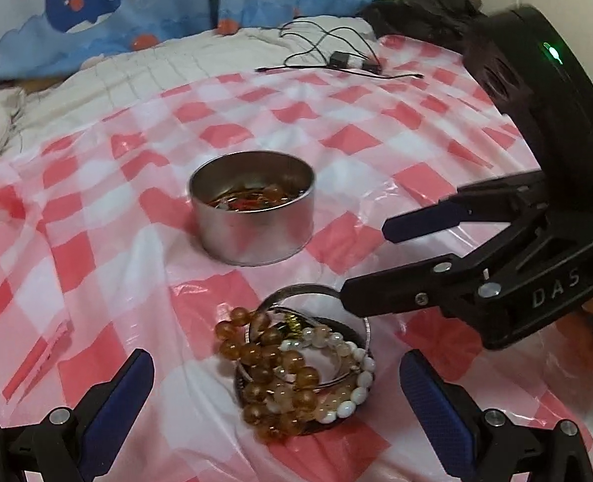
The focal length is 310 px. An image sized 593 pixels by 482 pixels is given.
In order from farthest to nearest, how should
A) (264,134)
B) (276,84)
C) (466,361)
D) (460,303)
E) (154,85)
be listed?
(154,85) → (276,84) → (264,134) → (466,361) → (460,303)

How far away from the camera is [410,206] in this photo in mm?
267

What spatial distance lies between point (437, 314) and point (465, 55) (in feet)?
0.54

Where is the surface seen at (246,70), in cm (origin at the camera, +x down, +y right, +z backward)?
(-37.6, -10.3, -59.4)

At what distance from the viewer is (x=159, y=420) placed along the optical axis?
135 mm

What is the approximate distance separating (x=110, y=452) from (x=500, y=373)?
21.1 cm

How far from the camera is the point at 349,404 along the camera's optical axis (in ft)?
0.45

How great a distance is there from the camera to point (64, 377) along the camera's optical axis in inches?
5.52

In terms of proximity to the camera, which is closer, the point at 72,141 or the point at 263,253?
the point at 263,253

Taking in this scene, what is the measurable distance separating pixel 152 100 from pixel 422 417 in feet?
1.75

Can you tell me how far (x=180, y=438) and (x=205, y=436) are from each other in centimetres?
1.4

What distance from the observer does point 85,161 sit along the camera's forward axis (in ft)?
1.10

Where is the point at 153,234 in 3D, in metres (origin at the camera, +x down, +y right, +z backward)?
(-0.006, -0.104, -0.208)

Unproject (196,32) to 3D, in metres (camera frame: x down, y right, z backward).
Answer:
(-0.722, -0.322, -0.834)

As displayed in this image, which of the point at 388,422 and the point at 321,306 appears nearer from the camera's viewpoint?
the point at 388,422

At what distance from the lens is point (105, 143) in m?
0.37

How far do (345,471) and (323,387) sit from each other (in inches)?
1.88

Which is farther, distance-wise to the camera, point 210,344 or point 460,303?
point 210,344

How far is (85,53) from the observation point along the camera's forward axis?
2.039ft

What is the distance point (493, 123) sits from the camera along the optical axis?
1.310ft

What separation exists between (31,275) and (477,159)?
18.16 inches

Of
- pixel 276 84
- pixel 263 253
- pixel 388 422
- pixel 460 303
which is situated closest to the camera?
pixel 460 303

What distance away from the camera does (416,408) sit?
0.293 feet
